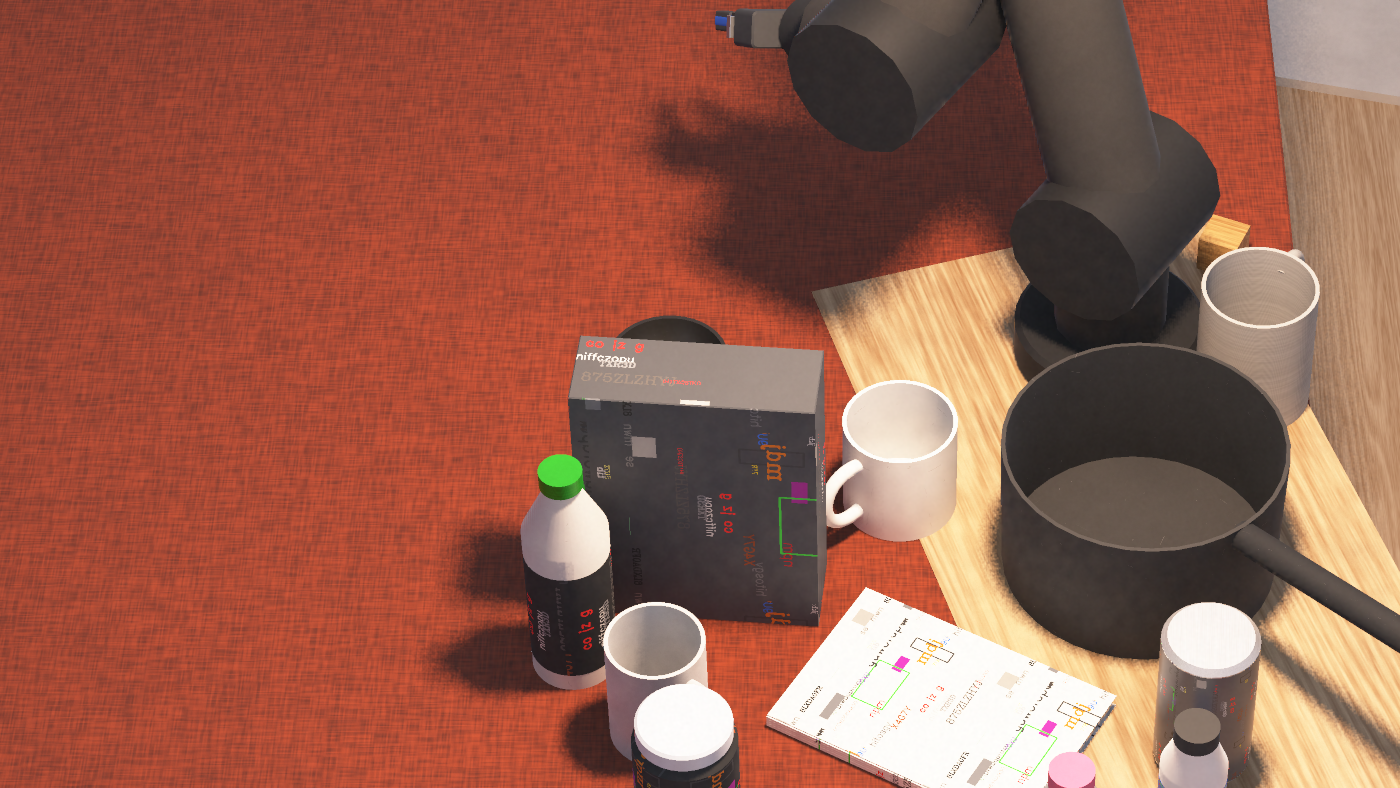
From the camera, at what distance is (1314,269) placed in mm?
4276

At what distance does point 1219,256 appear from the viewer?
10.187 ft

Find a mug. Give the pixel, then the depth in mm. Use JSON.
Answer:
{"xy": [1263, 321], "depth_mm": 3031}

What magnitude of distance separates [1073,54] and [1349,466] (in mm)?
1332

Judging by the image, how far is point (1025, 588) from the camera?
2870mm

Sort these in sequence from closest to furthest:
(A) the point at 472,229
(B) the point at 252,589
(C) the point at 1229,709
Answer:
(C) the point at 1229,709 → (B) the point at 252,589 → (A) the point at 472,229

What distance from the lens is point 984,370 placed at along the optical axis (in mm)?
3055

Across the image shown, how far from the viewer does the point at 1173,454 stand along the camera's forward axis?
2974mm

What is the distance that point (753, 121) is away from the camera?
3.259m

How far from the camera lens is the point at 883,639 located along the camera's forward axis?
2.859 meters

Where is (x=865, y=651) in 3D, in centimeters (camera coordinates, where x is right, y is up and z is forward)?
(11.5, -17.9, 285.2)

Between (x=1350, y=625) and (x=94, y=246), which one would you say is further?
(x=94, y=246)

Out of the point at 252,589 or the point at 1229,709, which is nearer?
the point at 1229,709

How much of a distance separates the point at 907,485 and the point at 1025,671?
16.2 cm

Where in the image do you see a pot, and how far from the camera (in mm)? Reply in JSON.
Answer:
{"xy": [1151, 485], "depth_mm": 2963}

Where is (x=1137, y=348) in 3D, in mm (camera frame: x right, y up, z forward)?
(310, 32, 2908)

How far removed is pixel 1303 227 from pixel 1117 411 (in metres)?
1.423

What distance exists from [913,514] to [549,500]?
0.309m

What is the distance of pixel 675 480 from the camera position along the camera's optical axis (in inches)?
109.96
